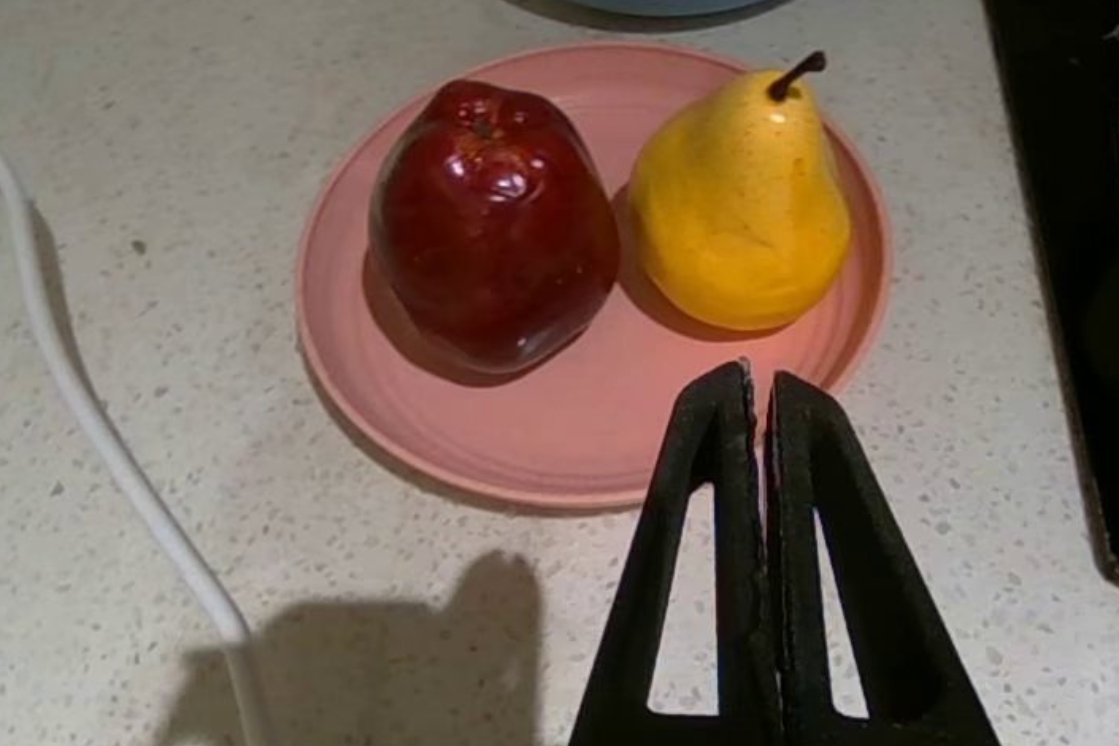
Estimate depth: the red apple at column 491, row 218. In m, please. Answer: 0.280 meters
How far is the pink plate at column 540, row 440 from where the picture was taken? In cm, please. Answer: 33.0 centimeters
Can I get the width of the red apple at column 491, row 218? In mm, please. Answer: 68 millimeters
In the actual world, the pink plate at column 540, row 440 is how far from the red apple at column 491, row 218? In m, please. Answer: 0.078 meters
